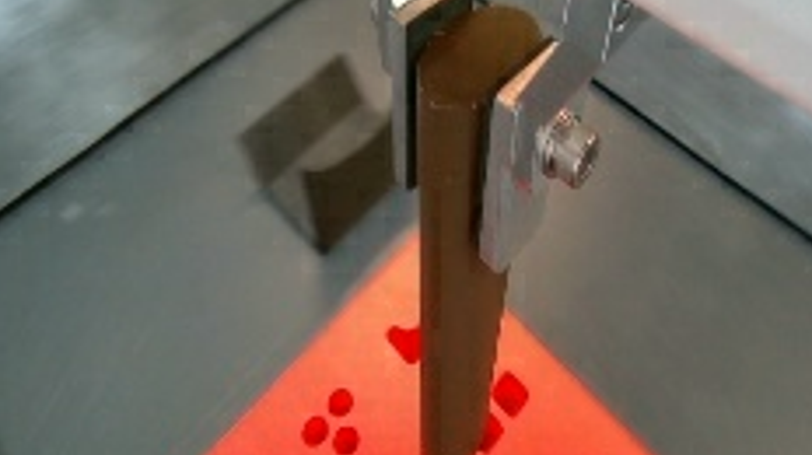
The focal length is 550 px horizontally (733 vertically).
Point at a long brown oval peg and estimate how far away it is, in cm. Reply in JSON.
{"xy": [460, 71], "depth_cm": 12.3}
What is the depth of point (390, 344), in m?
0.360
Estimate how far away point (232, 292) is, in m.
0.442
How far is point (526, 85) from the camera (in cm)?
11.0
